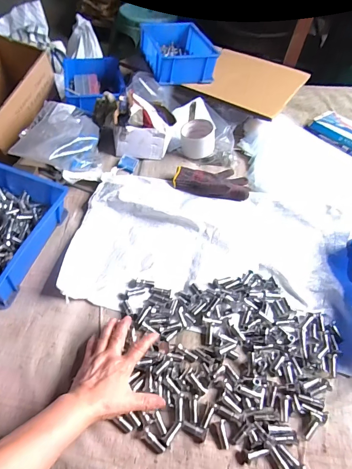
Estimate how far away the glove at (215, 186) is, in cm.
75.8
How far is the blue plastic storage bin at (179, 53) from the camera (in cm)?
94.9
